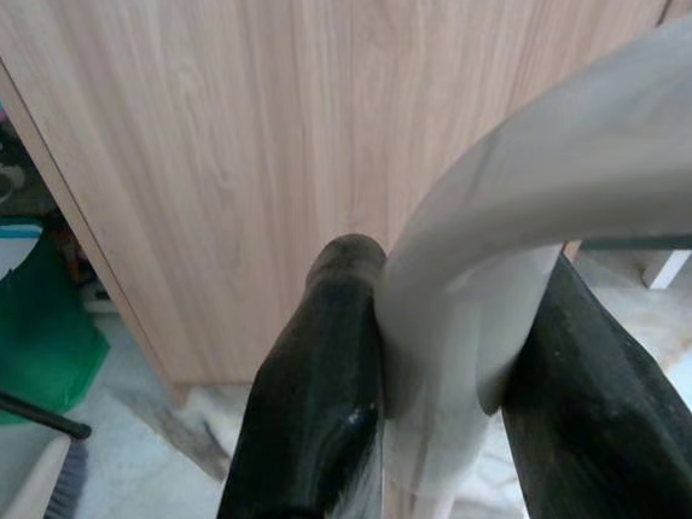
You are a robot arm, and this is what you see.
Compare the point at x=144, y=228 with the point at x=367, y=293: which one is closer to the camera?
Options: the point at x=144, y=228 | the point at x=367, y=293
the point at x=367, y=293

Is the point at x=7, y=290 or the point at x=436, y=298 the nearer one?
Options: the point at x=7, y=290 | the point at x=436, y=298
the point at x=436, y=298

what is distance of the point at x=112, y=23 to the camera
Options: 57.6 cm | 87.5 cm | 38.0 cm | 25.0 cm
38.0 cm

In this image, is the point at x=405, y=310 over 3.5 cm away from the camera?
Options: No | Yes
Yes

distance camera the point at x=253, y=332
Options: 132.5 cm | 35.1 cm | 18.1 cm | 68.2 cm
68.2 cm

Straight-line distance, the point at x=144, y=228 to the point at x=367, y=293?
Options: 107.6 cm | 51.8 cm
51.8 cm

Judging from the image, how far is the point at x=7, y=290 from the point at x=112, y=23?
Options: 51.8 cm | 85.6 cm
51.8 cm

